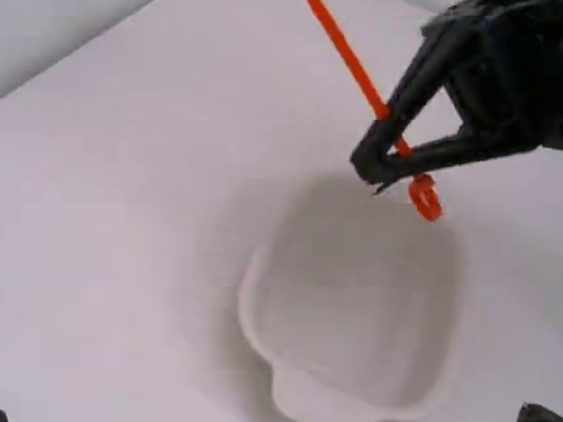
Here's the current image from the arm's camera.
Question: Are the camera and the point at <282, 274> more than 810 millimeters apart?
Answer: No.

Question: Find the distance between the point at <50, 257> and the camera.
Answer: 344 millimeters.

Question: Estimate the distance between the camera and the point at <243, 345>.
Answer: 332 millimeters.

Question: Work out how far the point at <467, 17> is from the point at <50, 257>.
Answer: 290 millimeters.

